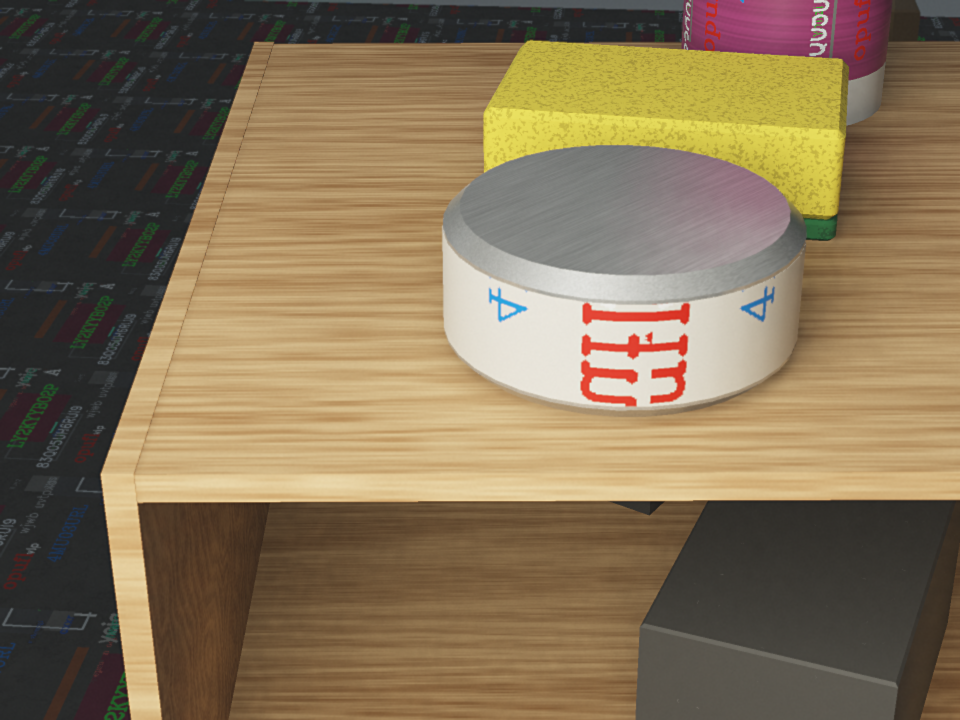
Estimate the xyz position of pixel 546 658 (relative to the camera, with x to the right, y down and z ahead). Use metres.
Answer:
(0.020, 0.091, 0.536)

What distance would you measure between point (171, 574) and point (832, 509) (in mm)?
182

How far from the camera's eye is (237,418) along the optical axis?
395 mm

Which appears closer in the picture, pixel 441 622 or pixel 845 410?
pixel 845 410

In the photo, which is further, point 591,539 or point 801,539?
point 591,539

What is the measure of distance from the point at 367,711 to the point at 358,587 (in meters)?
0.062

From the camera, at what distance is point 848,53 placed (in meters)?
0.543

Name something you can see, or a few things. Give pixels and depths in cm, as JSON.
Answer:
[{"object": "sponge", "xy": [684, 111], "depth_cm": 47.7}]

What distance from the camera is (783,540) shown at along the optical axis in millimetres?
470

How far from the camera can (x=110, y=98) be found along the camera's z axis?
436.5 cm

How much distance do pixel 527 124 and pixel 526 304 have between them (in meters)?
0.107

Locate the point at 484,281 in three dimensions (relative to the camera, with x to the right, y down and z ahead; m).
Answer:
(0.001, -0.017, 0.391)

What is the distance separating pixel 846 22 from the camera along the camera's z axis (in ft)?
1.762

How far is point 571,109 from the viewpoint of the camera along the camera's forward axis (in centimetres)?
47.8

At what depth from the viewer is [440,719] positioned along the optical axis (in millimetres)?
511

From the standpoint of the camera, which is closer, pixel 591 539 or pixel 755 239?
pixel 755 239

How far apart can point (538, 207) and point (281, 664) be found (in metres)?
0.192

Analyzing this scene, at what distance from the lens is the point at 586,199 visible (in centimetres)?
41.5
